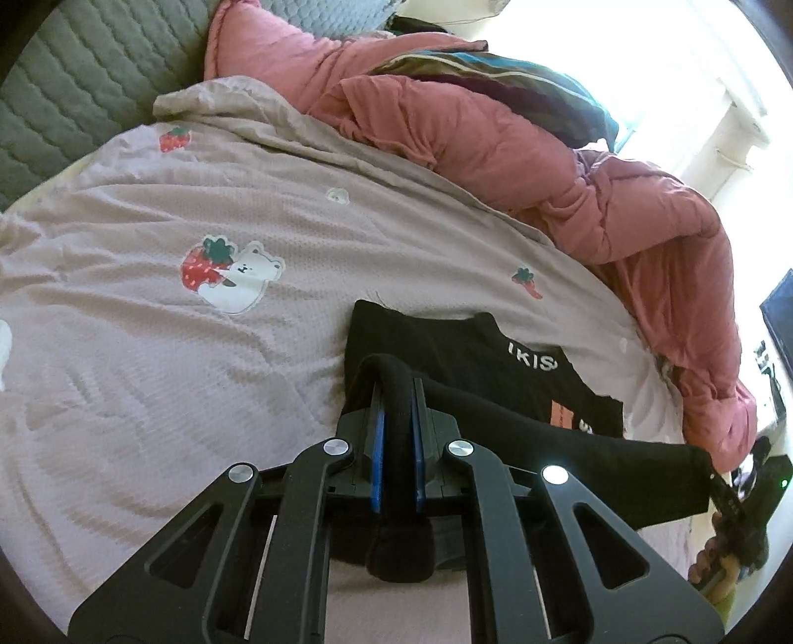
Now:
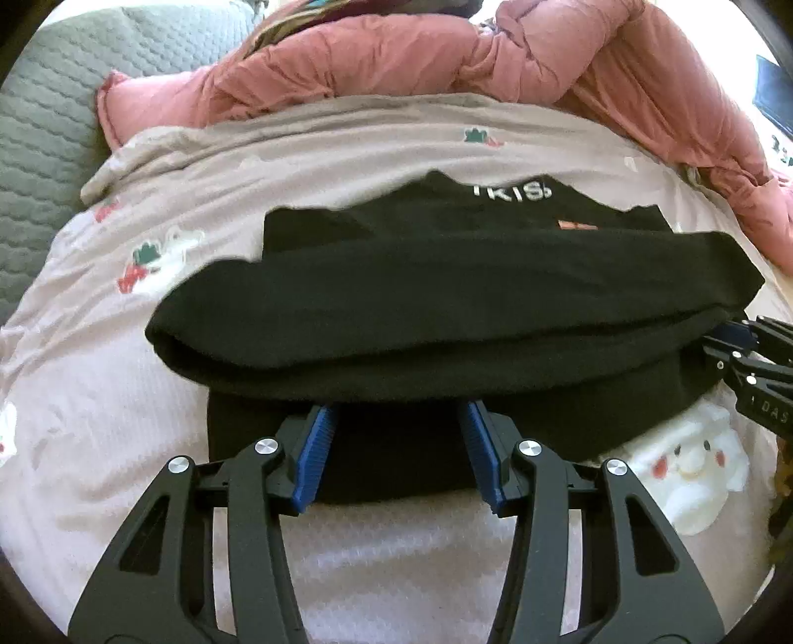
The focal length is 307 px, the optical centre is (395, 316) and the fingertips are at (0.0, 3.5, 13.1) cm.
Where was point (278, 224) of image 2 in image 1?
[366, 318]
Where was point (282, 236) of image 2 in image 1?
[368, 333]
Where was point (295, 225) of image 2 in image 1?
[381, 327]
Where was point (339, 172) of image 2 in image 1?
[416, 268]
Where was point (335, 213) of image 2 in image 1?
[415, 329]
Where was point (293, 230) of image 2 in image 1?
[378, 331]
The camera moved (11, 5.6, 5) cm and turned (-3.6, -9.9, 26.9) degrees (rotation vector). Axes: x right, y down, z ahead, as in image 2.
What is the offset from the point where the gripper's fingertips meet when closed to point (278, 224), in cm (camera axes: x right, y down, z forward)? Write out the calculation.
In image 1: (366, 318)
Lens distortion: too large to triangulate
Depth ~ 21.1 cm
Right of the camera ~ -8.8 cm
Down from the camera ~ -6.9 cm
Offset = (right, down, depth) - fingertips = (-8.8, -6.9, 21.1) - (0.0, 3.5, 13.1) = (-8.8, -10.4, 8.0) cm
Would the fingertips close on that exact spot? no
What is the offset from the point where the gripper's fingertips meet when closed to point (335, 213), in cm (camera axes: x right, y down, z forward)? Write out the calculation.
In image 1: (415, 329)
Lens distortion: small
Corrected for the turn = (415, 329) rotated by (3.6, 9.9, -26.9) degrees = (467, 287)
Disparity in x = 467 - 335 = 132 px
Pixels from centre = 467 - 395 = 72 px
Depth = (focal length * move right - pixels from centre * move ahead) / disparity = (307 * 11 - 72 * 5) / 132 = (3377 - 360) / 132 = 3017 / 132 = 22.9 cm
Right of the camera ~ -4.7 cm
Down from the camera ~ -8.1 cm
Offset = (right, down, depth) - fingertips = (-4.7, -8.1, 22.9) - (0.0, 3.5, 13.1) = (-4.7, -11.6, 9.8) cm
Would the fingertips close on that exact spot? no
